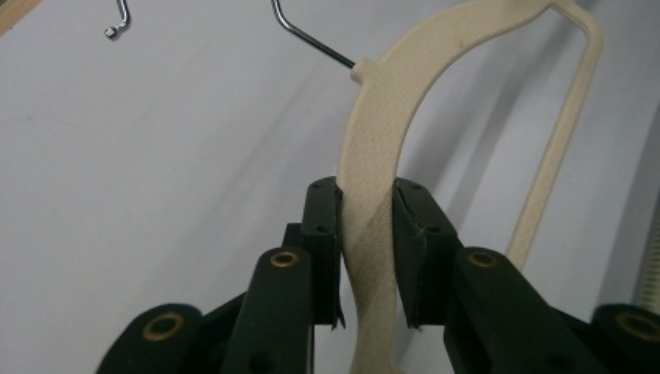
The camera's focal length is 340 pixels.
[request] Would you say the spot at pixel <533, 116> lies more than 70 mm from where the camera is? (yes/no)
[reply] yes
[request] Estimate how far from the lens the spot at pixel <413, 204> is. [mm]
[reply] 82
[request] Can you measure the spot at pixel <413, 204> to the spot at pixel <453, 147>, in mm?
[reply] 86
